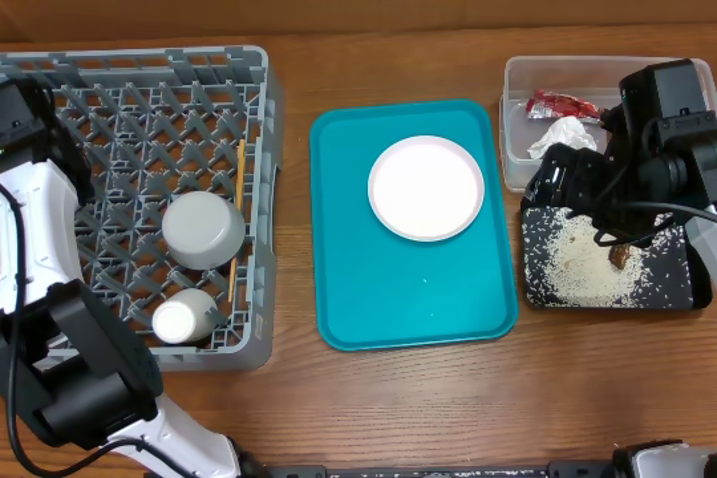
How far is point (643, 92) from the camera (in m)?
0.527
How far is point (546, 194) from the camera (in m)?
0.629
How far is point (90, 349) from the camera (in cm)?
46.3
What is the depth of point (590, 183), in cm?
61.4
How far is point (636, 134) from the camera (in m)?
0.537
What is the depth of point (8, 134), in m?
0.632
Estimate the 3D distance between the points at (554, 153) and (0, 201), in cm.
52.9
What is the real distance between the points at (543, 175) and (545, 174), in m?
0.002
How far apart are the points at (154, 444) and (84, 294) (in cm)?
17.5
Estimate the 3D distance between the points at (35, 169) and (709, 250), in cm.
58.2
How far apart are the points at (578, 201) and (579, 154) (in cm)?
4.8
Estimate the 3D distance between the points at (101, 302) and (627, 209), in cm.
46.9
